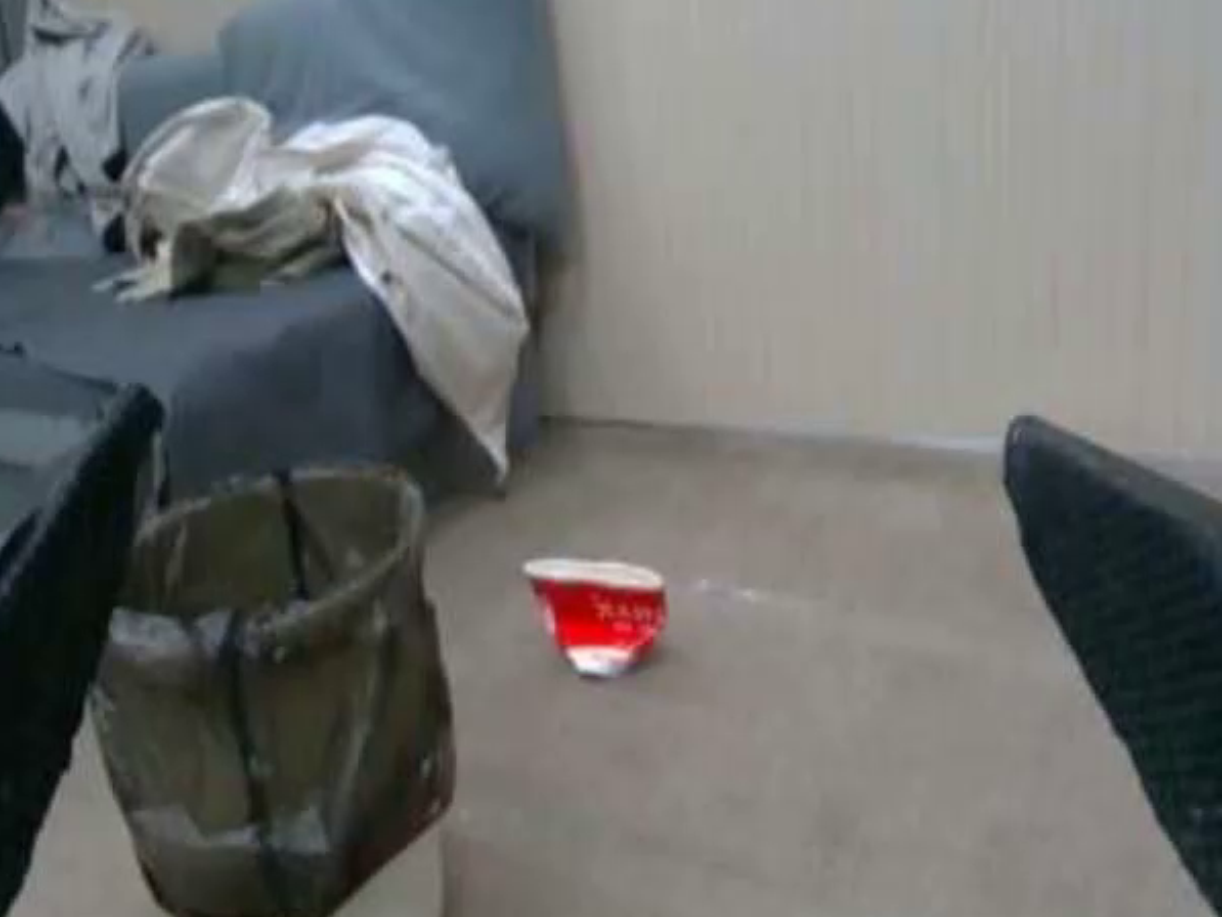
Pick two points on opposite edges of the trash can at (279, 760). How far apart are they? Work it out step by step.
True span ≈ 22.4 cm
Edge pixels: (110, 784), (451, 737)
Span in pixels = sqrt((451 - 110)^2 + (784 - 737)^2) = 344 px
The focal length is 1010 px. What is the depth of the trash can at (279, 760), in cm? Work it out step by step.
Depth = focal length * true span / span in pixels = 1010 * 22.4 / 344 = 65.8 cm
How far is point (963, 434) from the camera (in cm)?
137.0
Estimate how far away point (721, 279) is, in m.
1.504
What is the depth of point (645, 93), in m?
1.503
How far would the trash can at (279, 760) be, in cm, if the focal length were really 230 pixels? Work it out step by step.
Depth = focal length * true span / span in pixels = 230 * 22.4 / 344 = 15.0 cm
